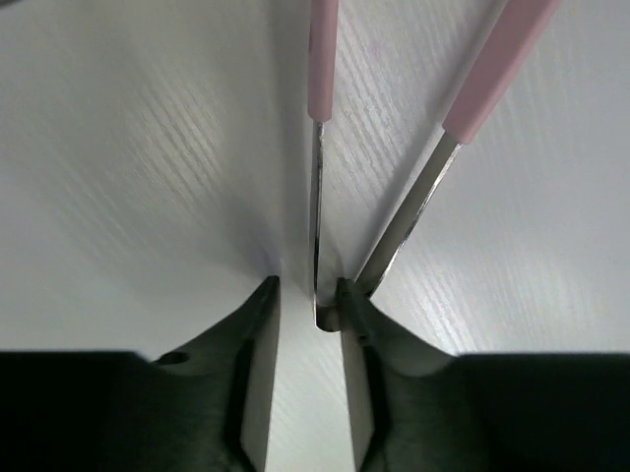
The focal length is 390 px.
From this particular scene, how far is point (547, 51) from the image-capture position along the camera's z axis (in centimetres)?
11.9

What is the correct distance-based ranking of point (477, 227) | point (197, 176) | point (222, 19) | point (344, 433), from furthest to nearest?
point (344, 433)
point (477, 227)
point (197, 176)
point (222, 19)

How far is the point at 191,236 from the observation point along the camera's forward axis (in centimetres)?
13.8

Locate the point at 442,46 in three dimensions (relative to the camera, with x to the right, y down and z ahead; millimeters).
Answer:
(38, -58, 115)

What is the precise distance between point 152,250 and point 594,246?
17.9cm

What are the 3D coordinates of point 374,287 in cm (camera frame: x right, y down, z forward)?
(2.3, 1.9, 15.5)

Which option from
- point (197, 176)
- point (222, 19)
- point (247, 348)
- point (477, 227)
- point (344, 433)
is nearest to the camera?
point (247, 348)

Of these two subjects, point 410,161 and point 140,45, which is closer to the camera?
point 140,45

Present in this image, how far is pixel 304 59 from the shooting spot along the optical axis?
113 mm

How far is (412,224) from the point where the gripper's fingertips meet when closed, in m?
0.046

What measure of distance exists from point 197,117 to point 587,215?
0.152 meters

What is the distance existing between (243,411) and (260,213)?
3.15 inches

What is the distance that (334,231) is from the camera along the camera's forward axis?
14.3cm

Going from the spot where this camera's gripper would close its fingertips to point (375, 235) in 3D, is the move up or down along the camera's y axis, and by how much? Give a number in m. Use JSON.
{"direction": "up", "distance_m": 0.021}

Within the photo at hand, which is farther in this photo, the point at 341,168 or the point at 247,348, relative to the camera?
the point at 341,168

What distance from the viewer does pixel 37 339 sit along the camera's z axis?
0.503ft

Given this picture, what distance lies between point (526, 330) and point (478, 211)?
7.6cm

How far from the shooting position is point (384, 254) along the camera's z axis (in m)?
0.147

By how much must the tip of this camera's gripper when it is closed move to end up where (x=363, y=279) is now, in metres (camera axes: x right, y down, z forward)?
(0.021, -0.003, 0.004)

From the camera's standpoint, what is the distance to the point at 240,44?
4.28 inches

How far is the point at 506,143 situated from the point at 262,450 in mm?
124

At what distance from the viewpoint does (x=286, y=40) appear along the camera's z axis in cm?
11.0

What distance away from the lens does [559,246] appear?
159 mm

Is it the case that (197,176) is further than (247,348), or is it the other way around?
(197,176)

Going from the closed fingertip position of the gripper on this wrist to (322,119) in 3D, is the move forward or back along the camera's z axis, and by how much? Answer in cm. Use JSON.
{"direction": "back", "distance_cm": 2.9}

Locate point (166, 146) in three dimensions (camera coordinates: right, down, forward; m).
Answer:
(-0.047, -0.030, 0.121)

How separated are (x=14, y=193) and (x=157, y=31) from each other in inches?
2.78
